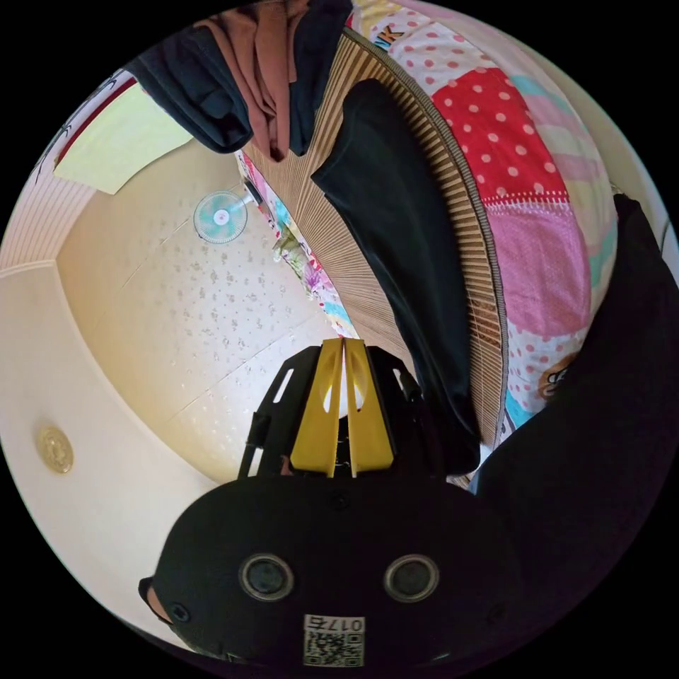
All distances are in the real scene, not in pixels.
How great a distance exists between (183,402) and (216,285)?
1037mm

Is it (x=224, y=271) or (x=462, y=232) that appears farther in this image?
(x=224, y=271)

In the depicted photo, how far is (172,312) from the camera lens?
3.774ft

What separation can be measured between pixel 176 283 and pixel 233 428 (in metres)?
1.304

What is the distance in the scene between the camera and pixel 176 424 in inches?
55.21

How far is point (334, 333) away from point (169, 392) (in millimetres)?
1509

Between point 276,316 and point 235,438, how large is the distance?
1233 millimetres

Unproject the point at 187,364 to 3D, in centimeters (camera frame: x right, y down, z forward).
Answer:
(-118.7, 13.8, 129.2)

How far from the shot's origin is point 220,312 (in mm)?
1257

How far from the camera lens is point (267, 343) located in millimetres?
1415

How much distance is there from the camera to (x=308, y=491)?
0.046m

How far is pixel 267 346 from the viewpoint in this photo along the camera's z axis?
1422 millimetres

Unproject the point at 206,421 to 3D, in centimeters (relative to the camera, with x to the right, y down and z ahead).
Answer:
(-118.0, 66.6, 148.3)

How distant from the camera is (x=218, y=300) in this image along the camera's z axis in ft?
4.035

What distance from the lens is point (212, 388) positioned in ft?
4.616

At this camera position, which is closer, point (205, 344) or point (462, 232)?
point (462, 232)

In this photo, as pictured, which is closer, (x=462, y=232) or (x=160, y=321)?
(x=462, y=232)
